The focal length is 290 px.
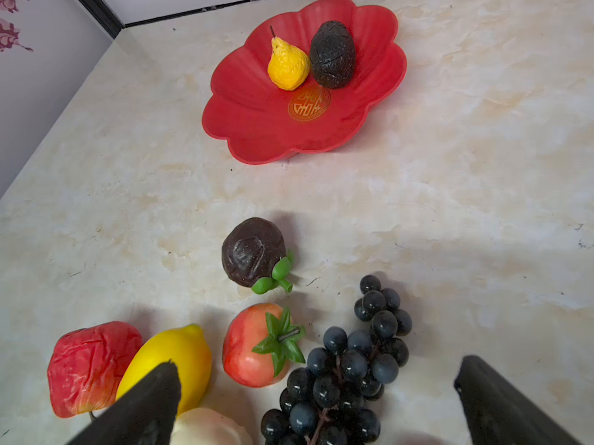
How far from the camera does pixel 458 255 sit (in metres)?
0.25

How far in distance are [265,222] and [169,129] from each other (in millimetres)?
293

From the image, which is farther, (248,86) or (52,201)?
(52,201)

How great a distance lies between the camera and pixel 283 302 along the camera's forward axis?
11.45 inches

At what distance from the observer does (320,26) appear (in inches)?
14.31

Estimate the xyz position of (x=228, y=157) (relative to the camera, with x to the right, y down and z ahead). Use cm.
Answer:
(-9.1, -8.3, 40.1)

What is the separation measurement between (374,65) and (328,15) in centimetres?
10.7

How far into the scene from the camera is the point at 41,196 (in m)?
0.52

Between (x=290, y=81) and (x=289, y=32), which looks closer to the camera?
(x=290, y=81)

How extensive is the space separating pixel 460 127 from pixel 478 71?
0.252 ft

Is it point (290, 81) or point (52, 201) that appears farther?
point (52, 201)

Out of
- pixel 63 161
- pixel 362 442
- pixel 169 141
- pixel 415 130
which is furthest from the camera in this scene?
pixel 63 161

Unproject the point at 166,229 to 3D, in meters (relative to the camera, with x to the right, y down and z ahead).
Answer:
(-0.163, 0.007, 0.386)

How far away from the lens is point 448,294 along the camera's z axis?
23.9 centimetres

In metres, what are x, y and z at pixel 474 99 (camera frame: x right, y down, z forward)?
(0.195, -0.126, 0.302)

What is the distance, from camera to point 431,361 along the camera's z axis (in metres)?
0.23

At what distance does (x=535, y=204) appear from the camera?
240 millimetres

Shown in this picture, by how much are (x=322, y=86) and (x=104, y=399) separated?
39.1 cm

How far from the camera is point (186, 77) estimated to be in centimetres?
52.3

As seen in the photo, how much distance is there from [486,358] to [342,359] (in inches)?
4.39

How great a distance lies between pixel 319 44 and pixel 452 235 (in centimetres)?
25.8

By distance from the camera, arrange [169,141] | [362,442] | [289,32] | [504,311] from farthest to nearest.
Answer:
[169,141] → [289,32] → [504,311] → [362,442]

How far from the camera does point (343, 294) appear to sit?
27.3 centimetres
